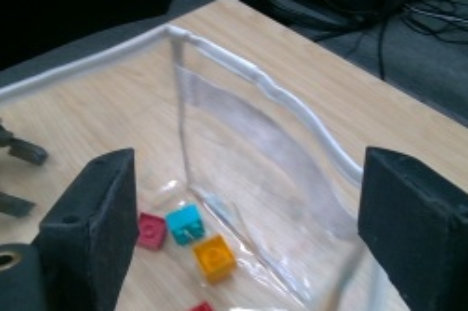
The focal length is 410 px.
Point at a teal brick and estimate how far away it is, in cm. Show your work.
Location: (187, 224)
Endpoints: (172, 232), (200, 218)
Span in pixels = √((200 - 172)² + (232 - 218)²) = 31 px
Real span ≈ 3.0 cm
Distance from the camera = focal length · real span / span in pixels = 410 · 3.0 / 31 = 39.7 cm
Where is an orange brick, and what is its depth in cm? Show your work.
Location: (215, 257)
Endpoints: (205, 239), (224, 277)
Span in pixels = √((224 - 205)² + (277 - 239)²) = 42 px
Real span ≈ 3.9 cm
Distance from the camera = focal length · real span / span in pixels = 410 · 3.9 / 42 = 38.1 cm
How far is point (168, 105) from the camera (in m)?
0.541
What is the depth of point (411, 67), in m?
1.616
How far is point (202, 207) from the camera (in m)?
0.433
